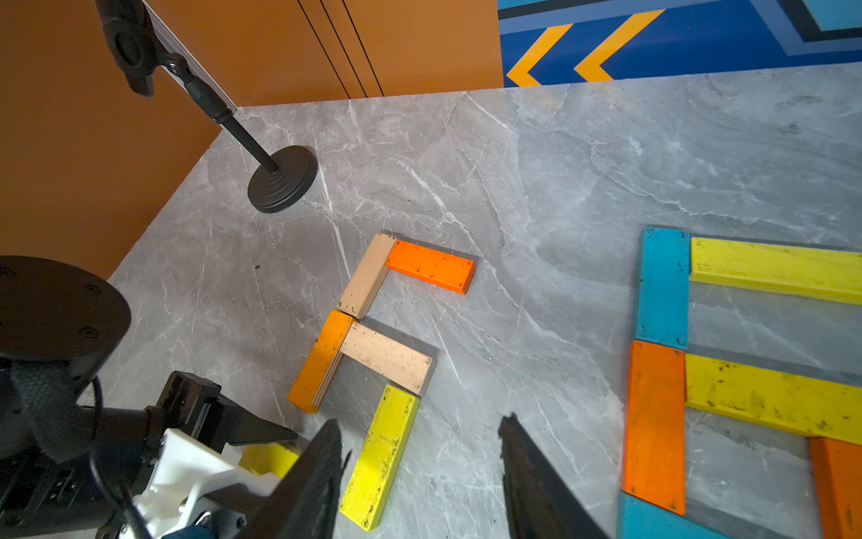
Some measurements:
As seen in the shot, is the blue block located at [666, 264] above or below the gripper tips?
above
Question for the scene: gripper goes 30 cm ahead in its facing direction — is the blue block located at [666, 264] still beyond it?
no
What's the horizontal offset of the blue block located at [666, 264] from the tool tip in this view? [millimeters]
right 184 mm
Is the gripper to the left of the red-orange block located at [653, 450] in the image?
yes
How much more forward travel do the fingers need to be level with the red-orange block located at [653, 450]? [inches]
around 2.2 in
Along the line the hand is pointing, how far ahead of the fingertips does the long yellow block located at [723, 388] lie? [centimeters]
around 7.4 cm
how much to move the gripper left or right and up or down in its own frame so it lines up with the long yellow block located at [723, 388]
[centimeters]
right 18.6 cm and down 6.1 cm
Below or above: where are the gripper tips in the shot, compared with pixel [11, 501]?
above
